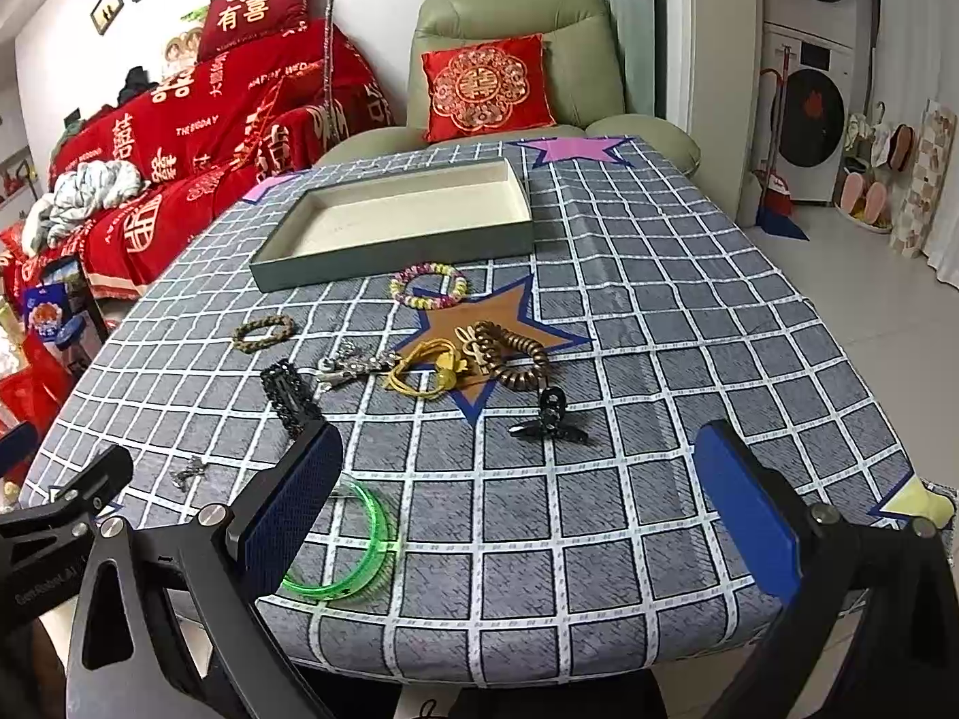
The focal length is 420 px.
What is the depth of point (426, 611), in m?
0.156
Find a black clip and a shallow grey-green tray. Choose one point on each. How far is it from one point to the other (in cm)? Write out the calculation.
Black clip: at (553, 398), depth ~ 24.2 cm
Shallow grey-green tray: at (465, 211), depth ~ 48.9 cm
Difference across the image ~ 18.7 cm
Depth difference = 48.9 - 24.2 = 24.7 cm
Total distance = sqrt(difference across the image**2 + depth difference**2) = sqrt(18.7**2 + 24.7**2) = 31.0 cm
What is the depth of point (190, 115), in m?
1.424
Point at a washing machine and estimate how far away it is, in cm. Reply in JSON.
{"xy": [821, 67], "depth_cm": 129.9}
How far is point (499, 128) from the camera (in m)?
1.197
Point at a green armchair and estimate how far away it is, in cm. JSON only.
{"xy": [473, 11], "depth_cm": 125.9}
